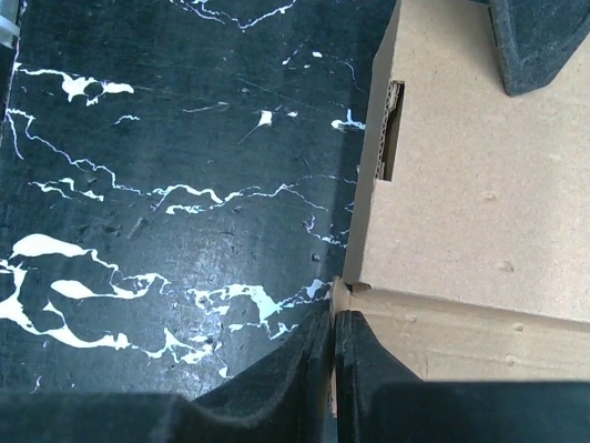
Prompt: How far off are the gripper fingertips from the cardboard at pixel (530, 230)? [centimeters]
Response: Approximately 7.0 centimetres.

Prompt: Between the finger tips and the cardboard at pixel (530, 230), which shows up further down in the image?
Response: The finger tips.

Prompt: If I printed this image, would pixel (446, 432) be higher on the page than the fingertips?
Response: No.

